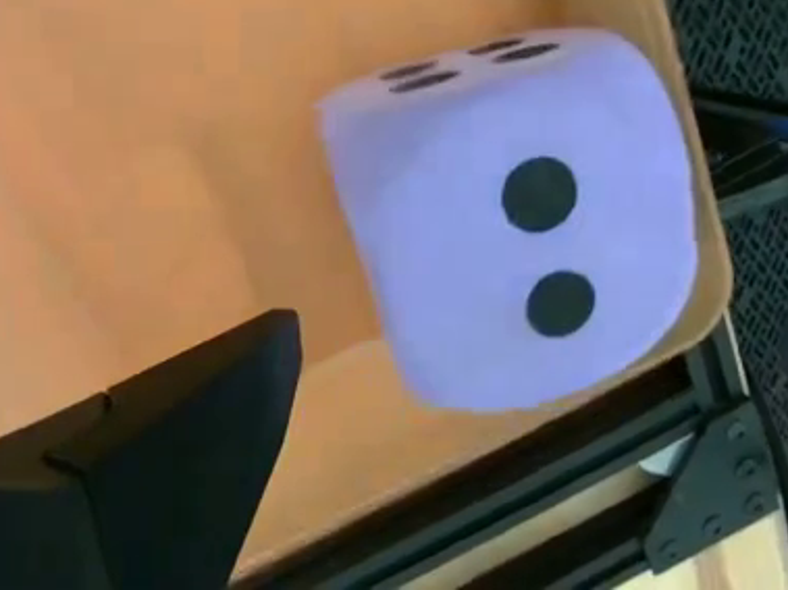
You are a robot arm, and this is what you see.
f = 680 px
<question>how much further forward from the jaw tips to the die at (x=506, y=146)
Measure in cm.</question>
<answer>Ignoring sideways offset, the die at (x=506, y=146) is ahead of the fingertips along the tool axis by 3.8 centimetres.</answer>
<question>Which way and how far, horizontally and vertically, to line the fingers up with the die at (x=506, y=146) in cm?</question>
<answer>The horizontal and vertical correction to target the die at (x=506, y=146) is 0.4 centimetres left and 2.2 centimetres up.</answer>
